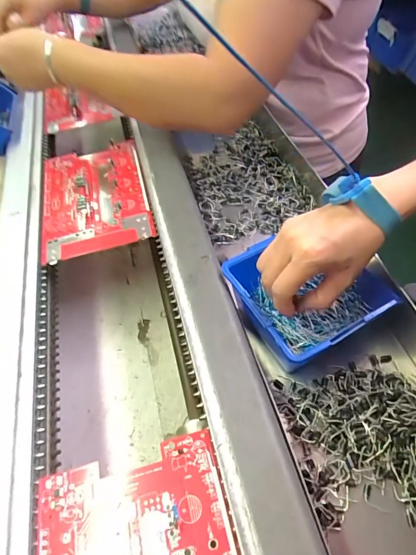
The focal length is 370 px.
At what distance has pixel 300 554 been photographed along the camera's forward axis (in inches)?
8.78

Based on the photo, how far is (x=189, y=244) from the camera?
1.273ft

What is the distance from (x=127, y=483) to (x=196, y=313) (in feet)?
0.47

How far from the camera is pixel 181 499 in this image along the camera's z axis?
257 millimetres

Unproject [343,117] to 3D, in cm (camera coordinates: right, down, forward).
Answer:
(23.3, -27.4, 63.6)

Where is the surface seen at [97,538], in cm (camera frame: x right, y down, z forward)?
(-7.4, 17.4, 24.8)

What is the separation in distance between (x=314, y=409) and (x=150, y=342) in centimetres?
21.3

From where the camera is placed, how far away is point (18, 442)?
0.28m

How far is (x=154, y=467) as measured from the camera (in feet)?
0.89

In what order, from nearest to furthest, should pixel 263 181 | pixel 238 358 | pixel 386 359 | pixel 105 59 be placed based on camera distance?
pixel 238 358, pixel 386 359, pixel 105 59, pixel 263 181

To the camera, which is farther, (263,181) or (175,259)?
(263,181)

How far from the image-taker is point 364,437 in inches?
11.83

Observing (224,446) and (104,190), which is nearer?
(224,446)

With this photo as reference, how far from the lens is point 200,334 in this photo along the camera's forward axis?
1.064ft

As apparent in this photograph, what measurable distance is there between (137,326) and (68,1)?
696mm

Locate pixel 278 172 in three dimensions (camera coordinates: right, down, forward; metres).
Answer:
(0.102, -0.153, 0.537)

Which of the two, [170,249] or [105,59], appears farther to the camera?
[105,59]

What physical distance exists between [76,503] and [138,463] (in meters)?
0.11

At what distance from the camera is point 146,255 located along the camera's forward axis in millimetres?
529

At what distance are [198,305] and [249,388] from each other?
9.0 cm

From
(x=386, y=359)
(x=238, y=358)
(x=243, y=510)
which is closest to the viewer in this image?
(x=243, y=510)

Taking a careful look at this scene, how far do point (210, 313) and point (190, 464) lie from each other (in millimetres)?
123

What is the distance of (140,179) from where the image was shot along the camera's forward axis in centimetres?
47.6
